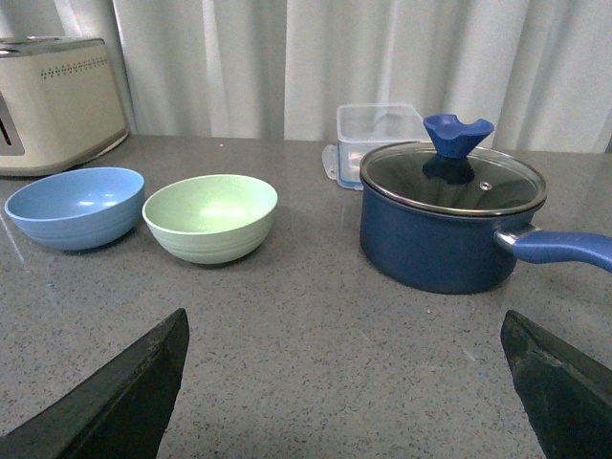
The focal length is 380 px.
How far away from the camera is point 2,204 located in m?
0.511

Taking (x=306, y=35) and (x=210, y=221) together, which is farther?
(x=306, y=35)

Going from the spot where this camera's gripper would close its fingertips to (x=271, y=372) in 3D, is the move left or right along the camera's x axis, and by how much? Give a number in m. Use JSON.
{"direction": "left", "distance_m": 0.033}

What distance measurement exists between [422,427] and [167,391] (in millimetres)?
202

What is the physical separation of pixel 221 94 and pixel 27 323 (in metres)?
0.535

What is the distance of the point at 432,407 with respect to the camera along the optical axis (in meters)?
0.250

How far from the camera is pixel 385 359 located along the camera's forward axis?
28.5cm

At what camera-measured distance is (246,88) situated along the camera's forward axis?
0.712m

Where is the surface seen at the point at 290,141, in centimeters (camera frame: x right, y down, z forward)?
(-3.1, -18.1, 74.2)

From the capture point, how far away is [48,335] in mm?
306

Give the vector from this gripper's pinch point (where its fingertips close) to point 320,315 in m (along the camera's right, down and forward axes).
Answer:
(0.004, 0.047, 0.225)

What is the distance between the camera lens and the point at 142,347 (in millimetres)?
81

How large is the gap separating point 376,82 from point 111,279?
0.554m

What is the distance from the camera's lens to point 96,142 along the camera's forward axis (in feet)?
2.144

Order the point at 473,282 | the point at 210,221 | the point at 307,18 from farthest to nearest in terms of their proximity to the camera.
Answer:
1. the point at 307,18
2. the point at 210,221
3. the point at 473,282

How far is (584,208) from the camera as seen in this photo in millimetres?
503

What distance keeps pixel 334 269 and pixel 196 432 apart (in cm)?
19.7

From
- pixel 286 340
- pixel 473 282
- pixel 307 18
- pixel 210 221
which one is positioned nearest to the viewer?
pixel 286 340

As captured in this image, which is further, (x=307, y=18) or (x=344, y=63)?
(x=344, y=63)

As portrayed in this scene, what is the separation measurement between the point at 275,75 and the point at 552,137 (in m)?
0.524

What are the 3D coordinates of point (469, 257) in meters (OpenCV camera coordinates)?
(0.137, 0.020, 0.320)

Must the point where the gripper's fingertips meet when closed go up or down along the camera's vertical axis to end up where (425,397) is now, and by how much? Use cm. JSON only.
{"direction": "down", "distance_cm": 8.8}

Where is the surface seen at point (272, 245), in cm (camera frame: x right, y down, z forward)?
(-3.8, 1.2, 42.0)

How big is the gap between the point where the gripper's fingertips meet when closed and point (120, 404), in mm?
53

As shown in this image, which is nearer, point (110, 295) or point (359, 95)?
point (110, 295)

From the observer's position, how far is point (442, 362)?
0.281 meters

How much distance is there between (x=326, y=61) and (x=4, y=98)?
0.486 meters
